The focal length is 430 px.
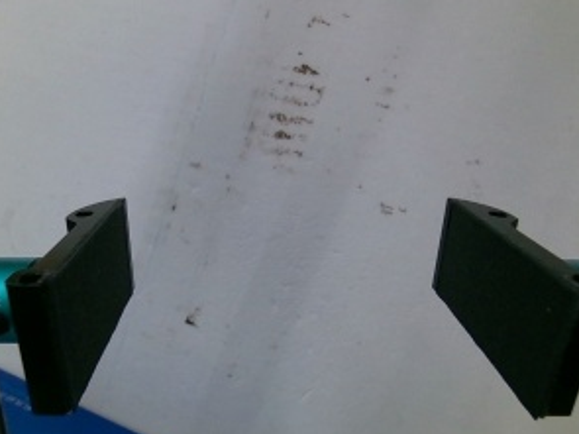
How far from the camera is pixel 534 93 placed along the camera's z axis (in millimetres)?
271

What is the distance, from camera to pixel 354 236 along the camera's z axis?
0.273m

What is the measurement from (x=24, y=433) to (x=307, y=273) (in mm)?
210

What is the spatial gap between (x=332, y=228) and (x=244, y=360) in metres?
0.102

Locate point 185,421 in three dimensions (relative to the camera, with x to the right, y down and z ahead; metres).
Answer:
(-0.068, 0.134, 0.274)

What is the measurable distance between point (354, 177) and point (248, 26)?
12.4 centimetres

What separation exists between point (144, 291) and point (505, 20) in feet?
0.941

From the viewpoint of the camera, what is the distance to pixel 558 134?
0.269 m

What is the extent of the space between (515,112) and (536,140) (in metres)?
0.021

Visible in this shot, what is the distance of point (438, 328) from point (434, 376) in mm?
28

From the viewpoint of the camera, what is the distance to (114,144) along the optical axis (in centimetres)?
28.7

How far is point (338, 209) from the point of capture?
27.5 centimetres

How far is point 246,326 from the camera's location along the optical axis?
10.80 inches

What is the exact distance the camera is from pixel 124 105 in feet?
0.944

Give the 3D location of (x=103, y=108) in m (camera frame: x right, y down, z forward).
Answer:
(-0.132, -0.076, 0.289)

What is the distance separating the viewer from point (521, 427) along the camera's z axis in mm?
263

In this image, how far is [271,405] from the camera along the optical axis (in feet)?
0.889

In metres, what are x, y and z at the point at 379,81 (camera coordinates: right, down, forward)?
(0.057, -0.086, 0.277)
